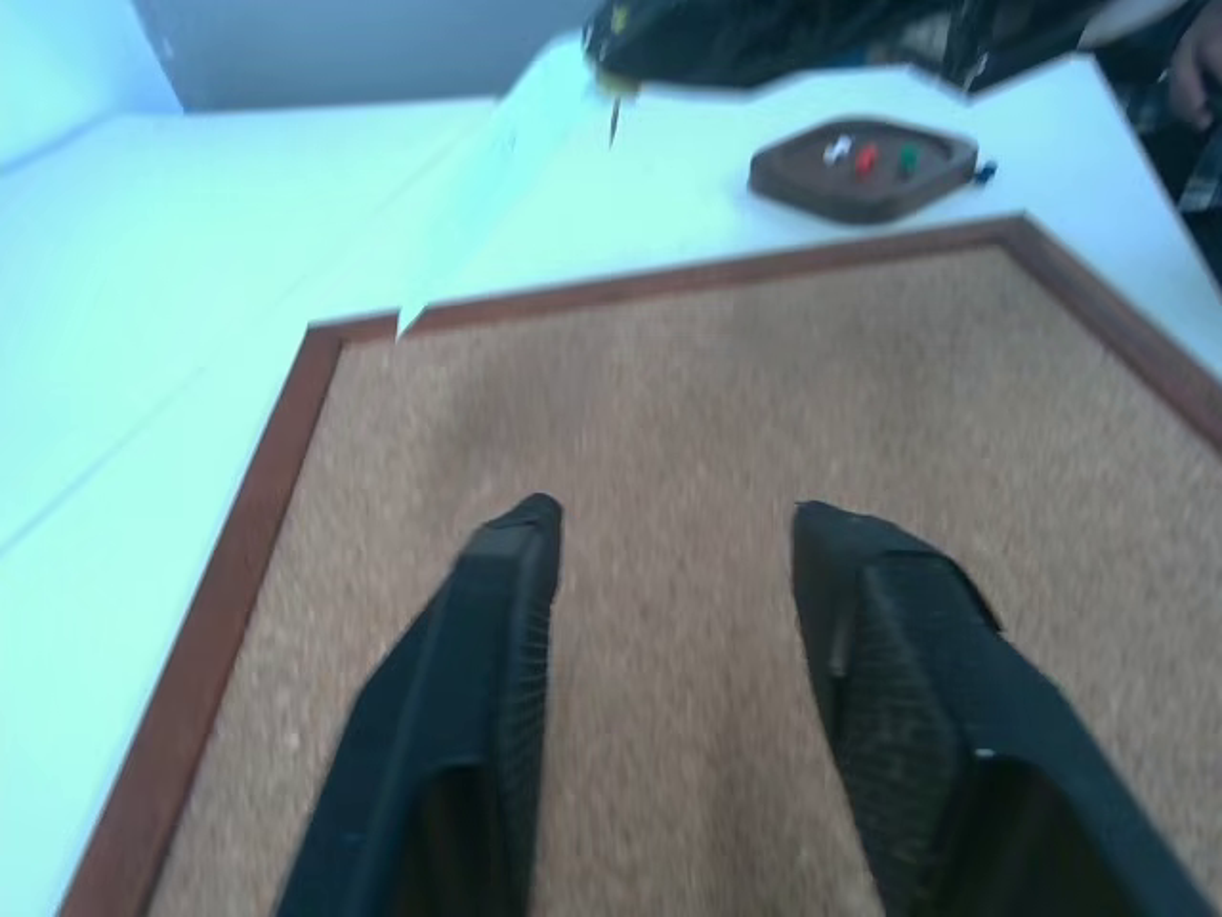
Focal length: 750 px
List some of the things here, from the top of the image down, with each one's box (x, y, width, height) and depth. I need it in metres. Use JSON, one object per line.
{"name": "brown tray", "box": [748, 117, 230, 107], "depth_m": 0.360}
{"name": "red push pin", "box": [855, 143, 23, 35], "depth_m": 0.357}
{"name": "green push pin", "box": [899, 145, 21, 33], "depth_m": 0.352}
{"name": "brown cork board", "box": [65, 222, 1157, 691], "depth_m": 0.223}

